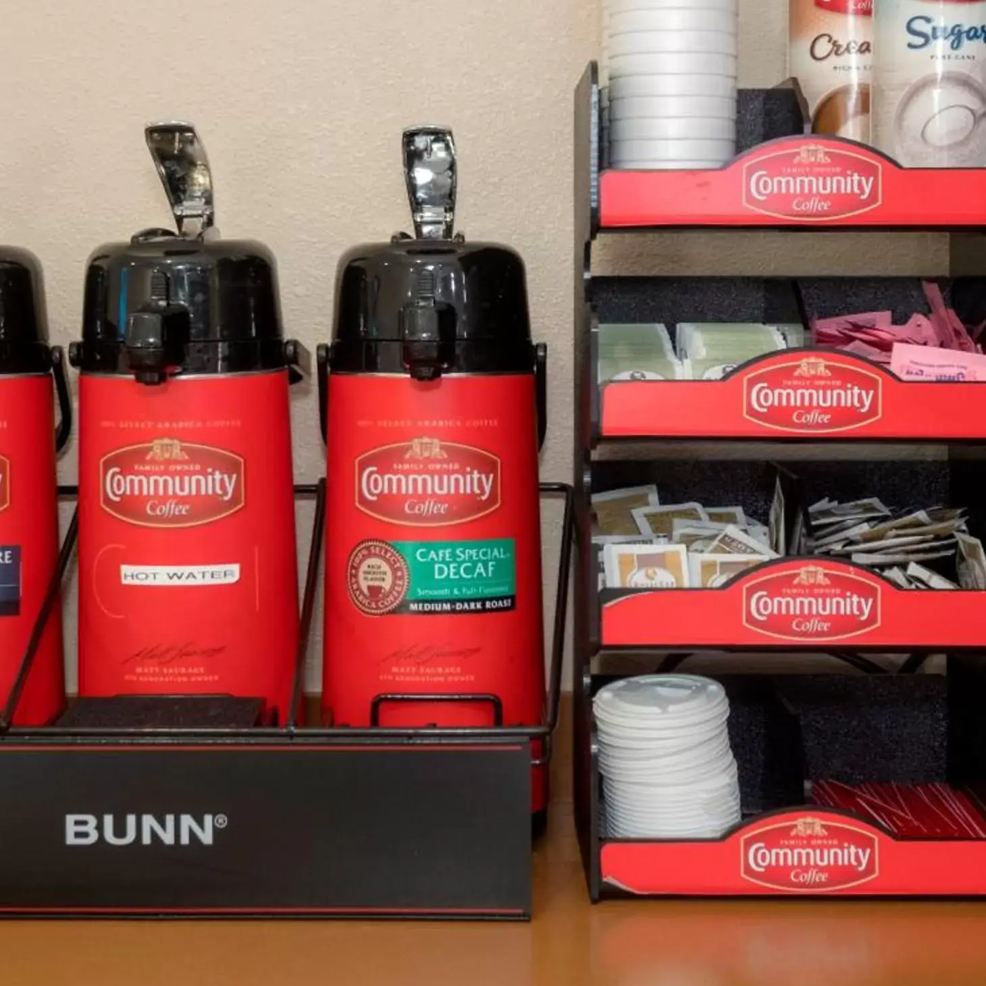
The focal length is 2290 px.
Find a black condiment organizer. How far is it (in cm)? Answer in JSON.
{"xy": [968, 665], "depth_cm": 165.7}
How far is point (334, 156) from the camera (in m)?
1.757
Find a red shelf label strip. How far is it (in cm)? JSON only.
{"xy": [812, 192], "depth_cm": 148.1}
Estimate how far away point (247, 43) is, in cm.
175.3
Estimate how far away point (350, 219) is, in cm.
175.8
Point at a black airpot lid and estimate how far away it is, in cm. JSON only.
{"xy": [182, 287], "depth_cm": 156.4}
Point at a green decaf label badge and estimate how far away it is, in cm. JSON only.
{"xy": [435, 576], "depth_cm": 155.7}
